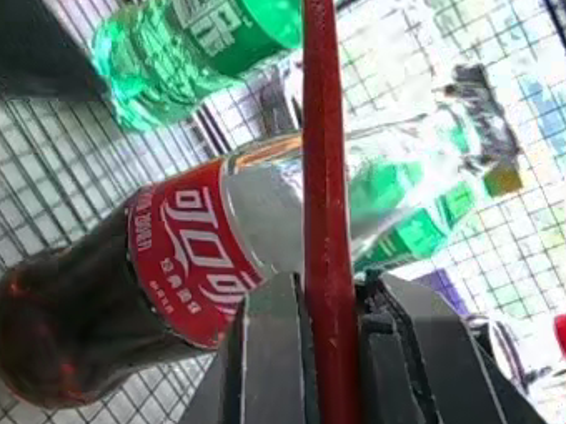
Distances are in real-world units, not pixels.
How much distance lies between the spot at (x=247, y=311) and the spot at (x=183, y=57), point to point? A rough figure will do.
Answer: 0.24 meters
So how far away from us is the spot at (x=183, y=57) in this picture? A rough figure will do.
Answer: 0.31 meters
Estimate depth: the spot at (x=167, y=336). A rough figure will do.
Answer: 0.19 meters
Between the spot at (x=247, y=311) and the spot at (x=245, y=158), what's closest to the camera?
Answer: the spot at (x=247, y=311)
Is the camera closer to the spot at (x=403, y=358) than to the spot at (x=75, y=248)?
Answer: yes
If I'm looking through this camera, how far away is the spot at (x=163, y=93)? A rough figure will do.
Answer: 0.32 meters
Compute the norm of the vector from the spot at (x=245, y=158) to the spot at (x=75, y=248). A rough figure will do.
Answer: 0.07 meters
